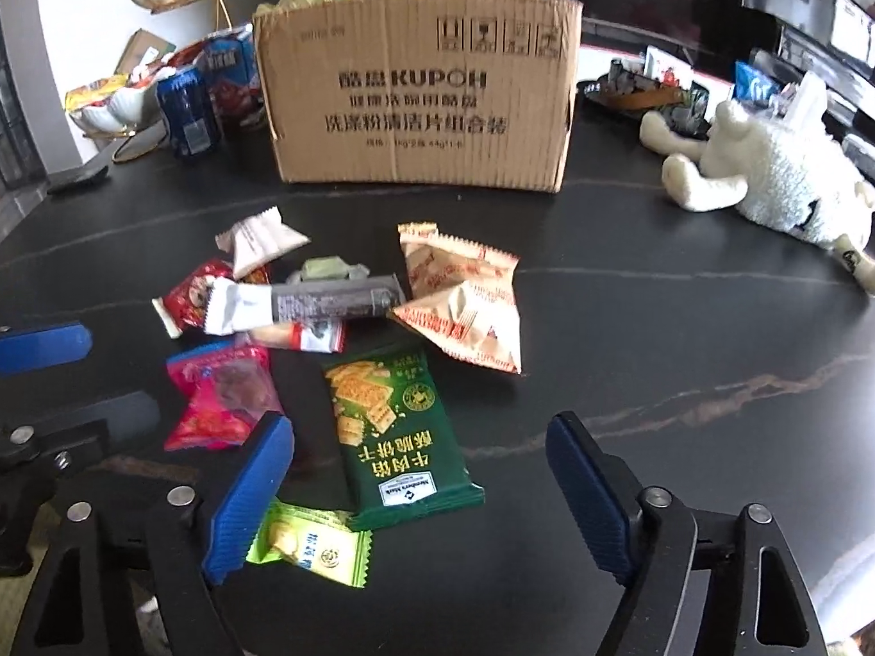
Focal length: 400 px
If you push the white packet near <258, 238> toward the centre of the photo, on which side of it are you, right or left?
Left
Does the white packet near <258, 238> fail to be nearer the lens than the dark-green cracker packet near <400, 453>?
Yes
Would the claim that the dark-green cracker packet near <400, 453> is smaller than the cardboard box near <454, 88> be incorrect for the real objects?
No
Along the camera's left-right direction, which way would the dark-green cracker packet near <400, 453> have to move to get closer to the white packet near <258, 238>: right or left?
Left
